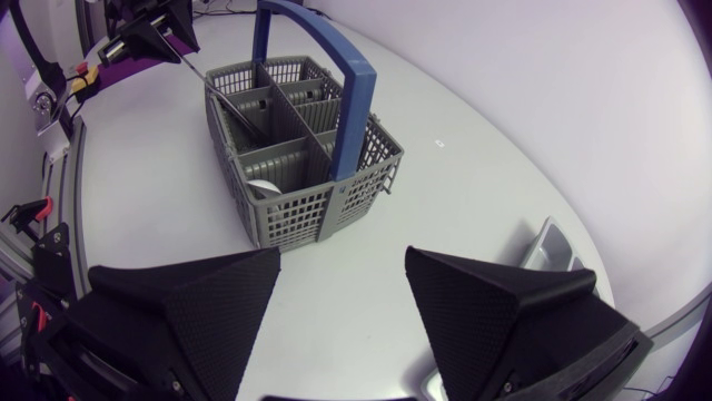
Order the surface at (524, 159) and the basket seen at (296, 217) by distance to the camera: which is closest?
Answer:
basket seen at (296, 217)
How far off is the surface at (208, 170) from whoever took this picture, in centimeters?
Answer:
31.4
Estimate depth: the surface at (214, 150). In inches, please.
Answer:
13.3
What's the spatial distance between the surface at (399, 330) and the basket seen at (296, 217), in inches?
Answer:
6.6
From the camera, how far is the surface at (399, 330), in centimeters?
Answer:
24.3
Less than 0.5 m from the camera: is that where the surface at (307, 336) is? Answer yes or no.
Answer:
yes
